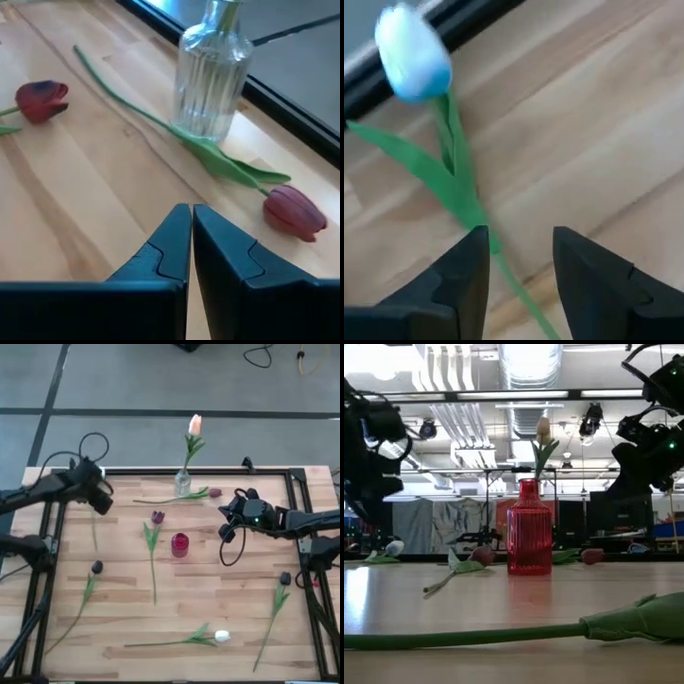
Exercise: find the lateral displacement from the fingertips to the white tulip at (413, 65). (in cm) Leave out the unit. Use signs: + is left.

4.9

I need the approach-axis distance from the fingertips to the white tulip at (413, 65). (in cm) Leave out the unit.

7.0

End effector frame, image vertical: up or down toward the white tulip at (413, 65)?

up

